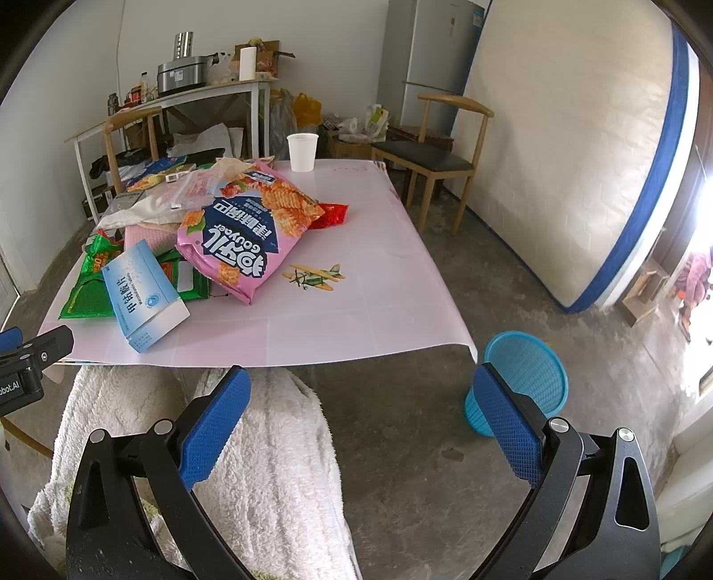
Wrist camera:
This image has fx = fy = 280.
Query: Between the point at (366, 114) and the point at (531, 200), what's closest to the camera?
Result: the point at (531, 200)
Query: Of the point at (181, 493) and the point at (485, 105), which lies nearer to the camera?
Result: the point at (181, 493)
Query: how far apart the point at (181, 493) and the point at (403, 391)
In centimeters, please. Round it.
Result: 72 cm
